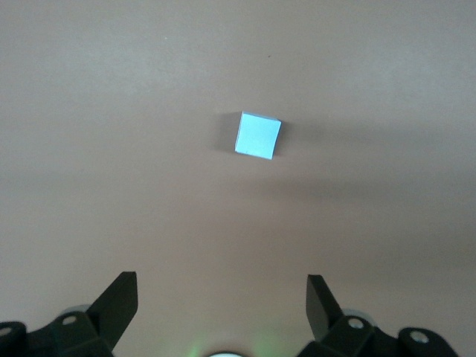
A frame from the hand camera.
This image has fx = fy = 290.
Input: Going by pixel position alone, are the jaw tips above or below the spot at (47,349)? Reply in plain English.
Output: The jaw tips appear above the spot at (47,349) in the shot.
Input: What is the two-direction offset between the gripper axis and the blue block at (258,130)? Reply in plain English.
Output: It's 1.5 inches right and 4.5 inches up.
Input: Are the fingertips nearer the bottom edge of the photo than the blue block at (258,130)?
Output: Yes.
